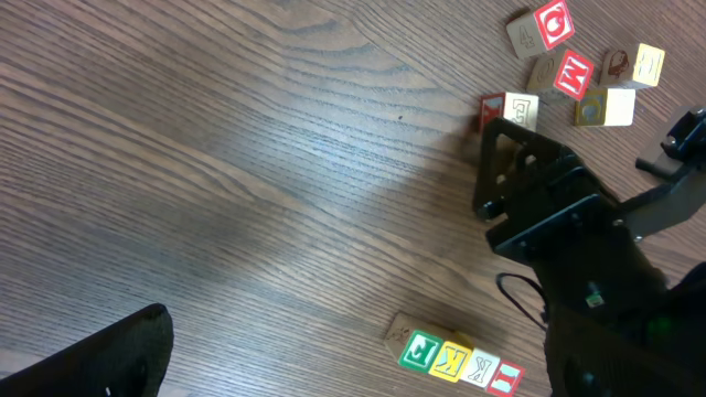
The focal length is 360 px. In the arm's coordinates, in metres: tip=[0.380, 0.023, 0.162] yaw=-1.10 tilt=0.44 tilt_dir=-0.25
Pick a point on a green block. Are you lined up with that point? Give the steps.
Green block: pixel (423, 347)
Where the gripper would land: (282, 216)
Offset right in the picture ≈ 0.100 m
Offset up in the picture ≈ -0.100 m
Picture right, in the arm's axes = (cos(yaw), sin(yaw)) = (cos(-1.10), sin(-1.10)) = (0.454, -0.891)
Picture up, in the arm's axes = (-sin(yaw), cos(yaw)) = (0.891, 0.454)
Move = offset right × picture right + offset up × picture up = 0.100 × (0.454, -0.891) + (-0.100) × (0.891, 0.454) = (-0.044, -0.135) m
Target = tip + move = (0.380, 0.023) + (-0.044, -0.135) = (0.336, -0.112) m
Distance to move = √((-0.044)² + (-0.135)²) = 0.142 m
Lined up (within 0.02 m)? 0.142 ≥ 0.02, so no
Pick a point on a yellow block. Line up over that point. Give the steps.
Yellow block: pixel (452, 360)
Where the gripper would land: (282, 216)
Offset right in the picture ≈ 0.128 m
Offset up in the picture ≈ -0.115 m
Picture right, in the arm's axes = (cos(yaw), sin(yaw)) = (cos(-1.10), sin(-1.10)) = (0.454, -0.891)
Picture up, in the arm's axes = (-sin(yaw), cos(yaw)) = (0.891, 0.454)
Move = offset right × picture right + offset up × picture up = 0.128 × (0.454, -0.891) + (-0.115) × (0.891, 0.454) = (-0.044, -0.166) m
Target = tip + move = (0.380, 0.023) + (-0.044, -0.166) = (0.336, -0.143) m
Distance to move = √((-0.044)² + (-0.166)²) = 0.172 m
Lined up to begin with (within 0.02 m)? 0.172 ≥ 0.02, so no
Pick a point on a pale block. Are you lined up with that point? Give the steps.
Pale block: pixel (607, 106)
Where the gripper would land: (282, 216)
Offset right in the picture ≈ 0.260 m
Offset up in the picture ≈ 0.086 m
Picture right, in the arm's axes = (cos(yaw), sin(yaw)) = (cos(-1.10), sin(-1.10)) = (0.454, -0.891)
Picture up, in the arm's axes = (-sin(yaw), cos(yaw)) = (0.891, 0.454)
Move = offset right × picture right + offset up × picture up = 0.260 × (0.454, -0.891) + 0.086 × (0.891, 0.454) = (0.195, -0.193) m
Target = tip + move = (0.380, 0.023) + (0.195, -0.193) = (0.575, -0.170) m
Distance to move = √(0.195² + (-0.193)²) = 0.274 m
Lined up (within 0.02 m)? 0.274 ≥ 0.02, so no
